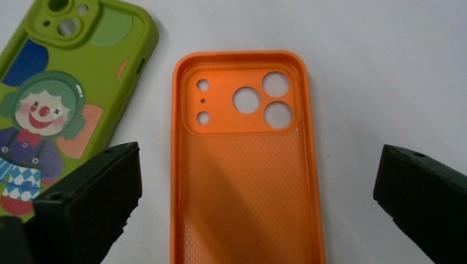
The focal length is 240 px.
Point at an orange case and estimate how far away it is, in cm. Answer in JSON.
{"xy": [246, 182], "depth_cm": 13.0}
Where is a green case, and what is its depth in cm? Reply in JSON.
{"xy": [61, 103], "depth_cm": 13.1}
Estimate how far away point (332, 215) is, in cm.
12.7
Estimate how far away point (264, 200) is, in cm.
12.7
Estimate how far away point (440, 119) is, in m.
0.137
